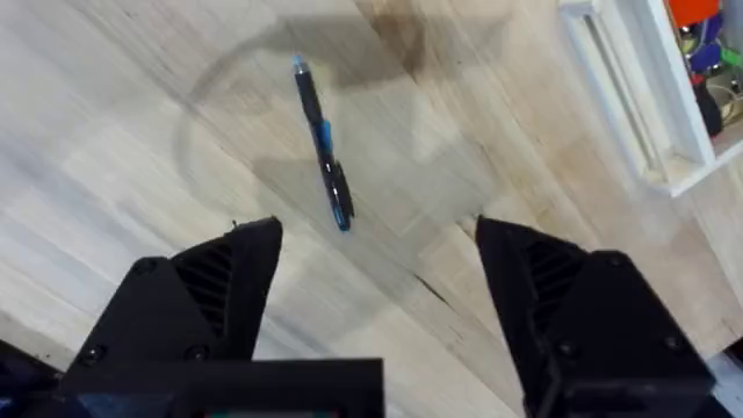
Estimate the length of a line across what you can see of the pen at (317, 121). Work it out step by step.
Actual size ~ 13.7 cm
Edges: (299, 54), (348, 228)
Size in pixels = sqrt((348 - 299)**2 + (228 - 54)**2) = 181 px
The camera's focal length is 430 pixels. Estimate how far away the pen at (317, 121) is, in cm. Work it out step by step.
Distance = focal length * actual size / size in pixels = 430 * 13.7 / 181 = 32.5 cm
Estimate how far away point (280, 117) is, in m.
0.31
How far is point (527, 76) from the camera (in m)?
0.33
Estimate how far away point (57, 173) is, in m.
0.30
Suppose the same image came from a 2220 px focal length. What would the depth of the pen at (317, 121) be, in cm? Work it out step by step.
Distance = focal length * actual size / size in pixels = 2220 * 13.7 / 181 = 168.0 cm
